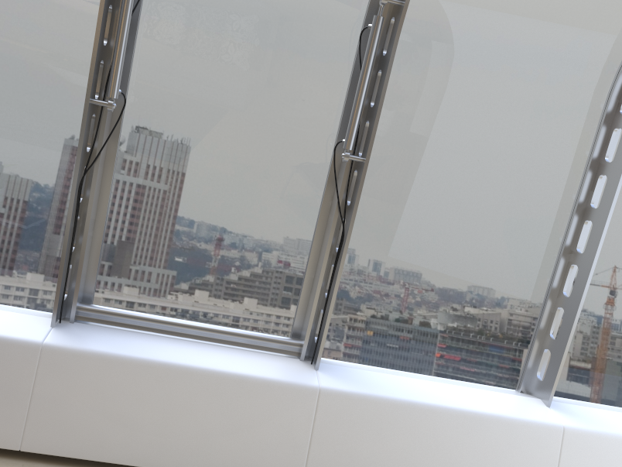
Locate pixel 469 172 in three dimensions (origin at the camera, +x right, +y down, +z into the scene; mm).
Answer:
(993, -382, 4271)

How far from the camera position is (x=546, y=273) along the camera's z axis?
449 cm

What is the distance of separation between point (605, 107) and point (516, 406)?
1952mm

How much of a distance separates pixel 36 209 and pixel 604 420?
3.76 metres

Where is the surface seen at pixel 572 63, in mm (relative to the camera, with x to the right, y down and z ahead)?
(1594, -1036, 4151)

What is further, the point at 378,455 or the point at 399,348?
the point at 399,348

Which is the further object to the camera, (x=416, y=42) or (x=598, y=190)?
(x=598, y=190)

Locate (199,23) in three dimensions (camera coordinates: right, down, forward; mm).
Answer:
(-630, -1191, 3903)

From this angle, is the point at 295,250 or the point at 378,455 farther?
the point at 295,250

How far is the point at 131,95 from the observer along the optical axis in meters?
3.96

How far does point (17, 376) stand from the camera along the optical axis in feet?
12.1

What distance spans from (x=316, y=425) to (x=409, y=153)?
1711 millimetres

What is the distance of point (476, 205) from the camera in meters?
4.33

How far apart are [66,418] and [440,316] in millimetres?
2341

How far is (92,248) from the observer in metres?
4.11

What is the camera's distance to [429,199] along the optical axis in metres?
4.29

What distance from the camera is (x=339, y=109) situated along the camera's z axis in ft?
13.4

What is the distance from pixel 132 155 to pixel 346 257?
144 cm

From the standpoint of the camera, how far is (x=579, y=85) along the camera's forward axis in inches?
166

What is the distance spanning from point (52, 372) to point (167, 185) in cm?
123

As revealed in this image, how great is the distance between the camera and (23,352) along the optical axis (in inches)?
145
